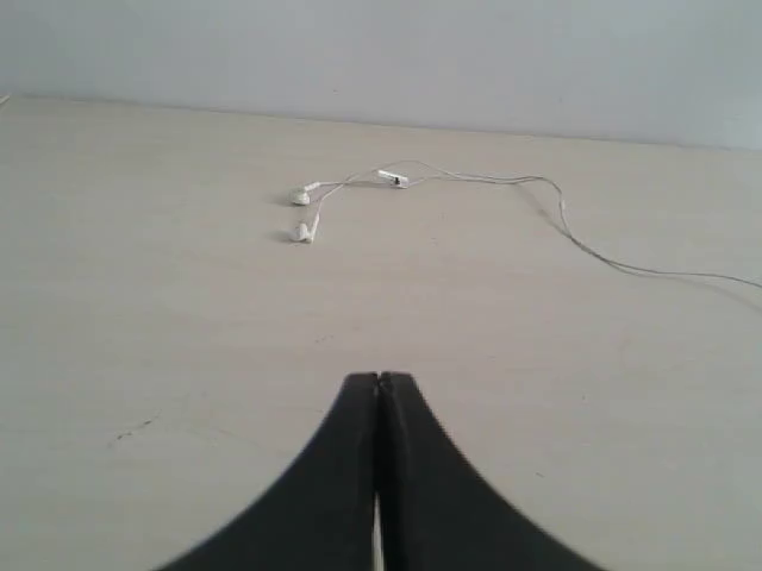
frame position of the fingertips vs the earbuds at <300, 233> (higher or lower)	lower
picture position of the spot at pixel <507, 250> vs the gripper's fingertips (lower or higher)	higher
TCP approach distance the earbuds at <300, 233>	0.348 m
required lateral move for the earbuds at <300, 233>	left
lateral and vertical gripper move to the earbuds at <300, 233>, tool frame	left: 0.065 m, down: 0.075 m
